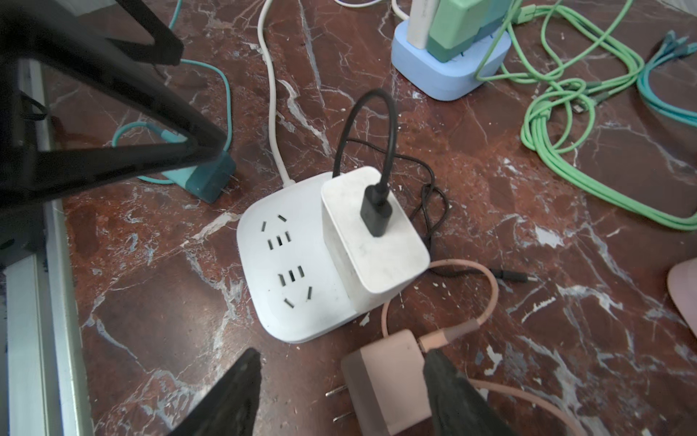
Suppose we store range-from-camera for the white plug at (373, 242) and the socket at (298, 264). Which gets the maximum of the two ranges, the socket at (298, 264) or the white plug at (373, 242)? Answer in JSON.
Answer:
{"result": "the socket"}
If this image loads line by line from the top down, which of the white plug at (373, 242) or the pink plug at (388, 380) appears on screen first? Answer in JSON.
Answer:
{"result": "the white plug"}
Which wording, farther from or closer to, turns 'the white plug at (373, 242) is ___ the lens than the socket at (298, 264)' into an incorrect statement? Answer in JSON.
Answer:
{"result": "farther from"}
